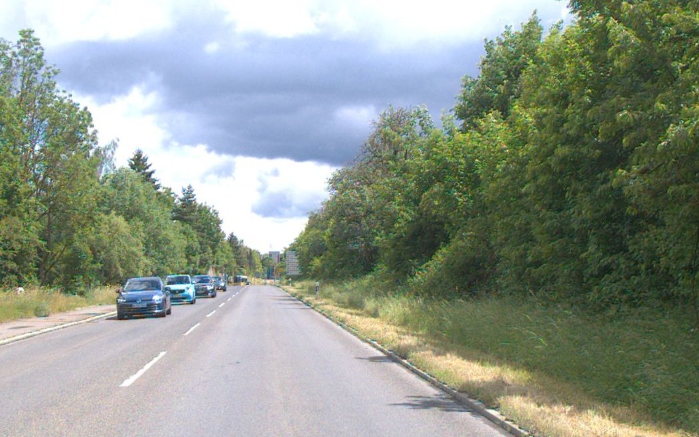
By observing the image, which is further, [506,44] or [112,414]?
[506,44]

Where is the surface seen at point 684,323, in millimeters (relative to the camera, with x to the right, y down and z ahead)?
(5412, 1628, 17671)

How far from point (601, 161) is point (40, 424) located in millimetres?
13369

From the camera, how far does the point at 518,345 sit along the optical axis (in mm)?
19522

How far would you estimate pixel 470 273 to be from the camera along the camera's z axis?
37023 mm

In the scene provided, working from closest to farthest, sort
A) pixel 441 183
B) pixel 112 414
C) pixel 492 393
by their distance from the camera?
pixel 112 414 < pixel 492 393 < pixel 441 183

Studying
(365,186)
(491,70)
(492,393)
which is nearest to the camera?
(492,393)

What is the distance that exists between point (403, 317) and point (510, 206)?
4.74m

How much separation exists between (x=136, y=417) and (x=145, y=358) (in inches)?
305

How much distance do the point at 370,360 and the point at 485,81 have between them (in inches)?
1312

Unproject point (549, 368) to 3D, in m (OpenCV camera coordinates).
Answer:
(3.16, 2.27, 17.09)

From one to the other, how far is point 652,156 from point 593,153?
24.4 ft

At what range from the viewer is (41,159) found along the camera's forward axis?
2221 inches

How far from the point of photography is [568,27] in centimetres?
2316

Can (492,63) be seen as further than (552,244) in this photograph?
Yes

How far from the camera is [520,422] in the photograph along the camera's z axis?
10791mm

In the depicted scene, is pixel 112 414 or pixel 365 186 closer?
pixel 112 414

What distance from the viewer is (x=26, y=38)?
192ft

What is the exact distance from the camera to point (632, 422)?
11.4m

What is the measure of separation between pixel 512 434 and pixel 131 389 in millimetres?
5568

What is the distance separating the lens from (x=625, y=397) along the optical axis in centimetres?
1345

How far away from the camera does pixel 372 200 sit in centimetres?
5744

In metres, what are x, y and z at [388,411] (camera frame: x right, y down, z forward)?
(0.44, 2.09, 12.17)
